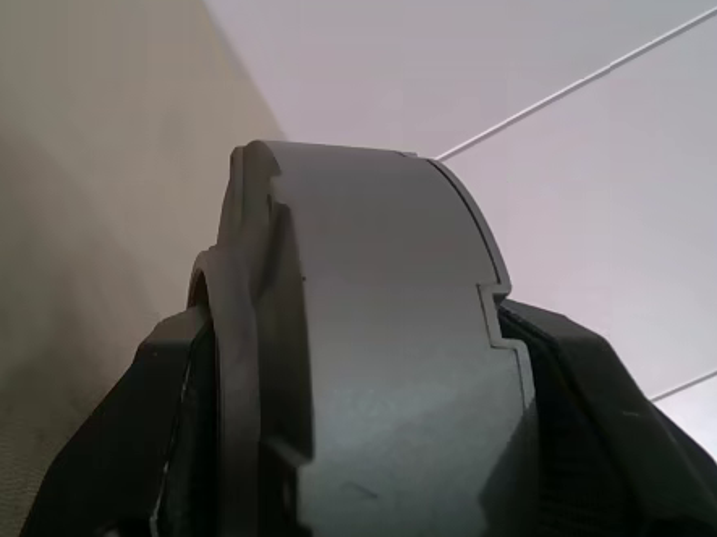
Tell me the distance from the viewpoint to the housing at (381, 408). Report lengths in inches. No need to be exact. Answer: 3
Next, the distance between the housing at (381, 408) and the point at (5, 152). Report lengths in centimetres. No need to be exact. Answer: 13
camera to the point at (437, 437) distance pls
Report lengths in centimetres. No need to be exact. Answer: 7
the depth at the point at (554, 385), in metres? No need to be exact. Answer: 0.08
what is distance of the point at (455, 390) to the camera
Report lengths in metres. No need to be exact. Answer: 0.07
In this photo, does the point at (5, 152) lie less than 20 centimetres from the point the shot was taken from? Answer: yes
